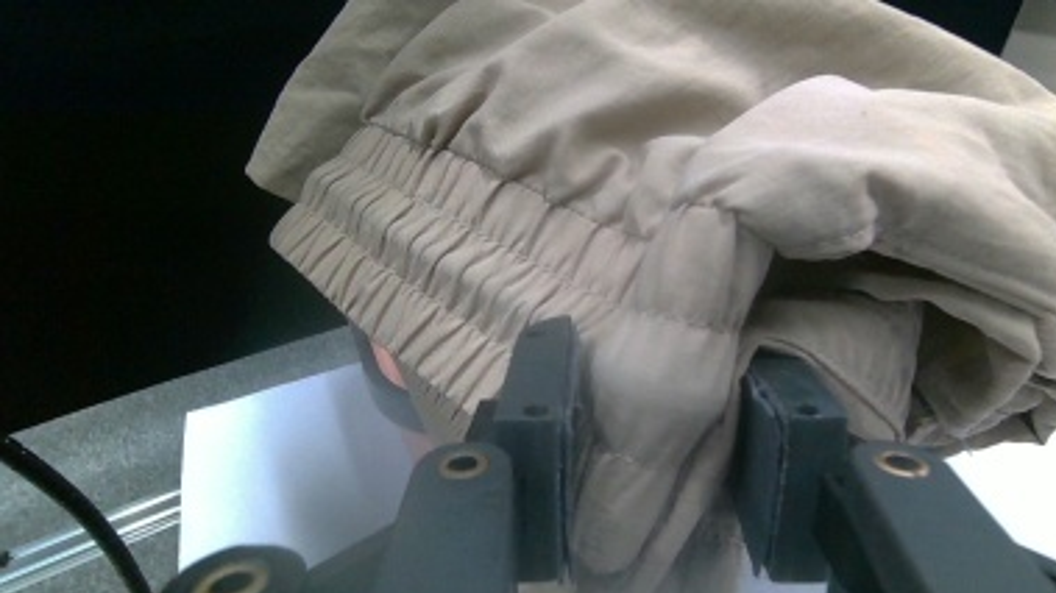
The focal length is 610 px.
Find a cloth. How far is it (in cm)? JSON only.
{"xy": [656, 377], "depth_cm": 8.2}
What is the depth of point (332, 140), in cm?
22.8
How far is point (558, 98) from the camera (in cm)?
15.8
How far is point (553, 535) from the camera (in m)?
0.078
